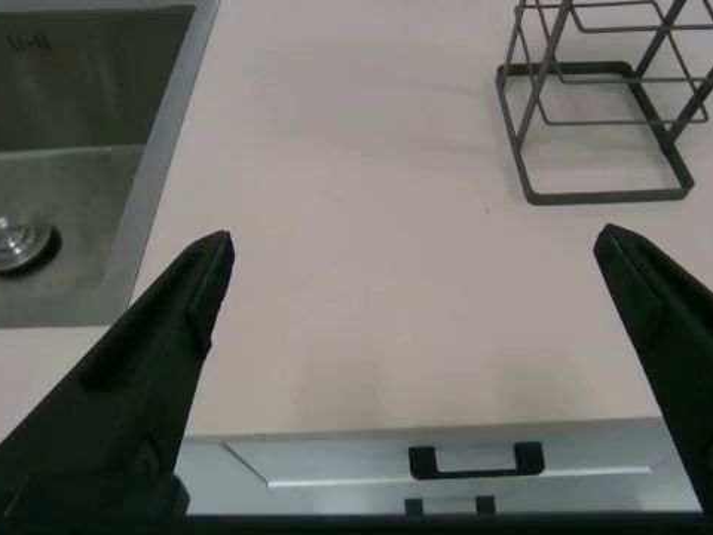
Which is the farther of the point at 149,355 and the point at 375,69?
the point at 375,69

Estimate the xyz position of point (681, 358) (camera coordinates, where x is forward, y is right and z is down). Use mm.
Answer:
(93, 65, 18)

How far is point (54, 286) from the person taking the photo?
0.558 m

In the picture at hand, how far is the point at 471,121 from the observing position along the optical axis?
384 mm

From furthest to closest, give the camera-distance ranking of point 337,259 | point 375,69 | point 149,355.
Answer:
point 375,69 → point 337,259 → point 149,355

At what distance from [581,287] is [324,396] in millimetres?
169

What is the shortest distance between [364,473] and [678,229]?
1.023 ft

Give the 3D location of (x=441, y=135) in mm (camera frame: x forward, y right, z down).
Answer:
(377, 67, -103)

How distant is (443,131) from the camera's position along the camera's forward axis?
37.9 centimetres

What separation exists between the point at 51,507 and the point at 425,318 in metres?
0.238

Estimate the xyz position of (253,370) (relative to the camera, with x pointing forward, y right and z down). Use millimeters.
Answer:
(279, -58, 59)

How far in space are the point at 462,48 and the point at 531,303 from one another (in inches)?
10.63

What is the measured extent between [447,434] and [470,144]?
21.8cm

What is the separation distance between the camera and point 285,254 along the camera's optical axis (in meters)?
0.322

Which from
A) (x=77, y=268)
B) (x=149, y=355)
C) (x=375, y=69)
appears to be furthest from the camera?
(x=77, y=268)

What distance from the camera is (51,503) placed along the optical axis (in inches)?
2.59

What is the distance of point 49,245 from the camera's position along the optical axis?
581 millimetres

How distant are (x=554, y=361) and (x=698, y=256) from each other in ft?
0.437

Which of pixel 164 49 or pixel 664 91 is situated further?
pixel 164 49

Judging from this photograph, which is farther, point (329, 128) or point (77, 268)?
point (77, 268)

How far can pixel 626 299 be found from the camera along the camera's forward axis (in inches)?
4.51

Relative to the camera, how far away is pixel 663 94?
40.1 centimetres

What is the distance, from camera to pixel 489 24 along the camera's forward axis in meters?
0.461
